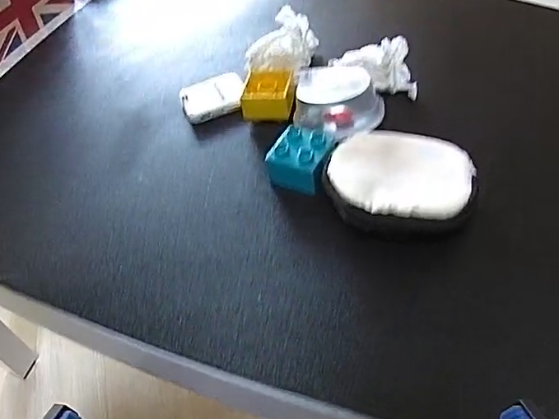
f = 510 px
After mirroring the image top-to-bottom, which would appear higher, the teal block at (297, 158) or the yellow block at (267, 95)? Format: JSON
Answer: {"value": "the teal block"}
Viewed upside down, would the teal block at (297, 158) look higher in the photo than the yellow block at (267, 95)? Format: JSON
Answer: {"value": "yes"}
